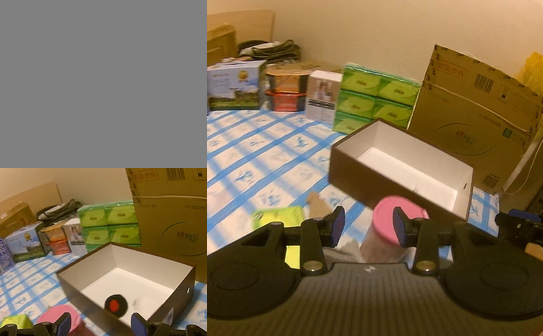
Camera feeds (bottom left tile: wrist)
Question: From where this photo was taken, how far away is the tall cardboard carton at <197, 232>? Roughly is fine.
Answer: Roughly 40 centimeters

Question: Which one is less deep in the scene, the spot at <76, 326> or the spot at <127, 285>?
Answer: The spot at <76, 326>

Question: What is the depth separation between the spot at <147, 307> and the spot at <76, 217>, the farther of the two? Roughly is fine.
Answer: Roughly 109 centimeters

Question: How much more depth does the spot at <18, 208> have than the spot at <172, 210>? Roughly is fine.
Answer: Roughly 107 centimeters

Question: Straight-line distance, the tall cardboard carton at <197, 232> to the spot at <76, 217>? Roughly is fine.
Answer: Roughly 127 centimeters

Question: For this image, determine the depth of the spot at <168, 189>. Roughly is fine.
Answer: Roughly 41 centimeters

Question: Find the real distance, not the image one, between the spot at <18, 208> and the spot at <127, 285>. Roughly is fine.
Answer: Roughly 149 centimeters

